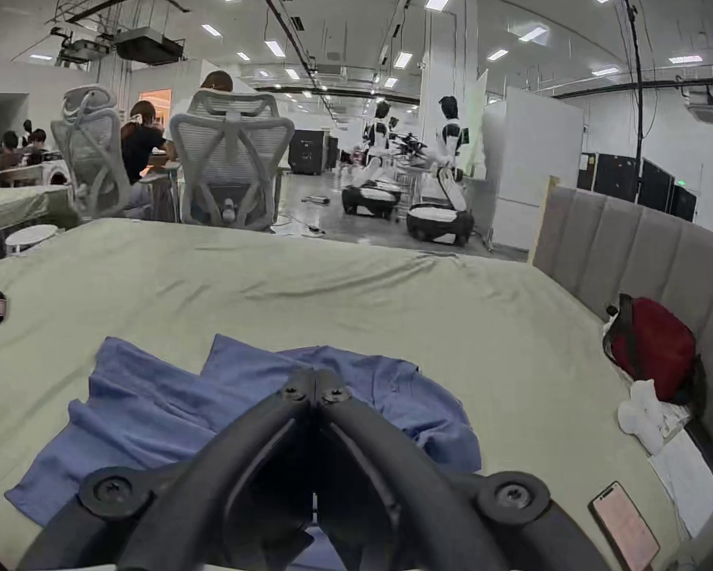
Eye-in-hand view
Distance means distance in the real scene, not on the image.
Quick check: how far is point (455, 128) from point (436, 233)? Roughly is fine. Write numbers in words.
one hundred seven centimetres
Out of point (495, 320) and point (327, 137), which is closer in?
point (495, 320)
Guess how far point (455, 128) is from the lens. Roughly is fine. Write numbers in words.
two hundred forty-four centimetres
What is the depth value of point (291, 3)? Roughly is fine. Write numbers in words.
four hundred forty-six centimetres
